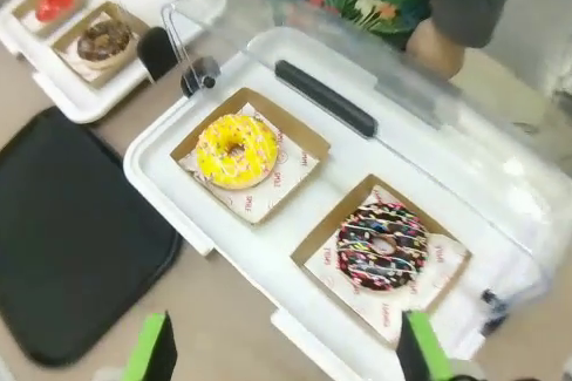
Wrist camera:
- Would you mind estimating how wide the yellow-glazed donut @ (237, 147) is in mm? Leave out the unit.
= 91
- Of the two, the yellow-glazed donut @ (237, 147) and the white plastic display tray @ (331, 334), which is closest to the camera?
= white plastic display tray
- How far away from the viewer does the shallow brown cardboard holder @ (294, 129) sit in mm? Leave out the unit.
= 489
